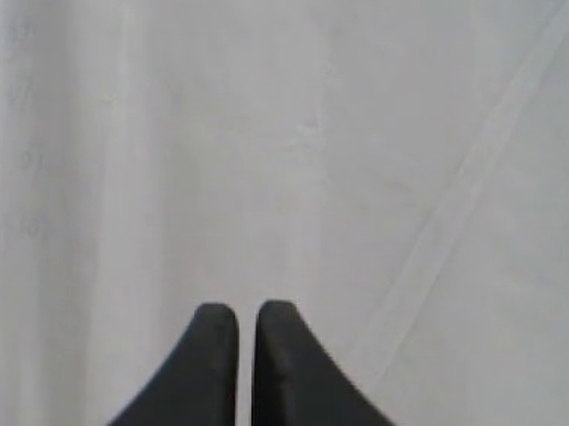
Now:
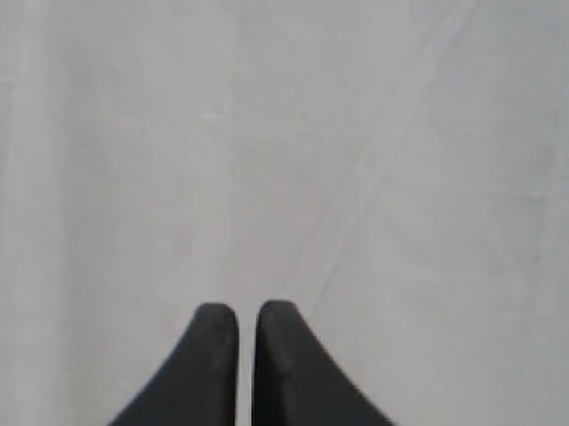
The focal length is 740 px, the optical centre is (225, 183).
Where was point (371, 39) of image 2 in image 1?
[468, 48]
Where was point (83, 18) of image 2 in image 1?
[177, 37]
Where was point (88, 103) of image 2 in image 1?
[182, 119]
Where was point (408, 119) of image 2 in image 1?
[510, 129]
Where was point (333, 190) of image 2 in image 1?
[430, 203]
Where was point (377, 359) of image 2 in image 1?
[479, 377]
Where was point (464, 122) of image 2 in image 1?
out of view
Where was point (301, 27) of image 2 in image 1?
[395, 38]
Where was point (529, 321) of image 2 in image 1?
out of view
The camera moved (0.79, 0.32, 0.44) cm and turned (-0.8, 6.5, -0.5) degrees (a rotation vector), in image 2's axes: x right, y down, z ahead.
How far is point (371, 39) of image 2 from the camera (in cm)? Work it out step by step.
In image 1: (468, 48)
Lens distortion: small
With the camera's turn undone = (468, 48) rotated by (0.8, -6.5, 0.5) degrees = (380, 43)
Parallax in x = 380 - 371 = 9 px, too small to triangulate
Depth by eye ≈ 67.7 cm
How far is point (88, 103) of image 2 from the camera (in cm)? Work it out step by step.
In image 1: (182, 119)
Lens distortion: small
With the camera's turn undone = (182, 119) rotated by (0.8, -6.5, 0.5) degrees = (97, 107)
Parallax in x = 97 - 88 = 9 px, too small to triangulate
Depth by eye ≈ 72.7 cm
